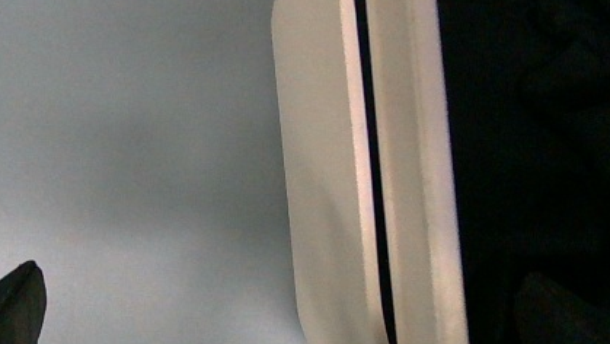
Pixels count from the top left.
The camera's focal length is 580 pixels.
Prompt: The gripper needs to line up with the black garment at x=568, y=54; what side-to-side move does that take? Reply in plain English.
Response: The off-center distance of the black garment at x=568, y=54 from the gripper centerline is 133 mm right.

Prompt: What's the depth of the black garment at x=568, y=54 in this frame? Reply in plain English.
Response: The range from the camera to the black garment at x=568, y=54 is 239 mm.

